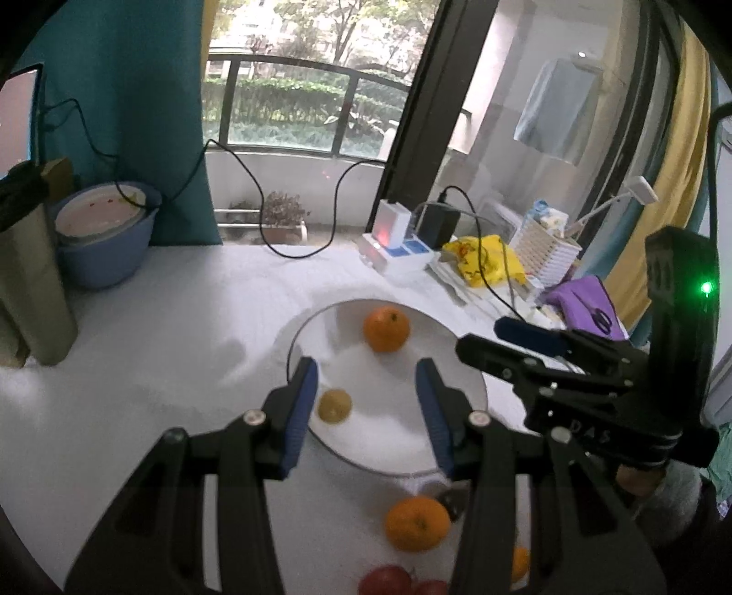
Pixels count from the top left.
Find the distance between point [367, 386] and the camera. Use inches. Roughly 9.2 in.
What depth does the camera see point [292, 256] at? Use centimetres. Roughly 35.5 cm.
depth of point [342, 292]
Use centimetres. Roughly 33.1 cm.
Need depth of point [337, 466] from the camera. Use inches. Roughly 7.0 in.
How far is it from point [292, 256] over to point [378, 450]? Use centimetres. Roughly 25.7 cm.
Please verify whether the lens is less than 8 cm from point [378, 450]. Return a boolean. False
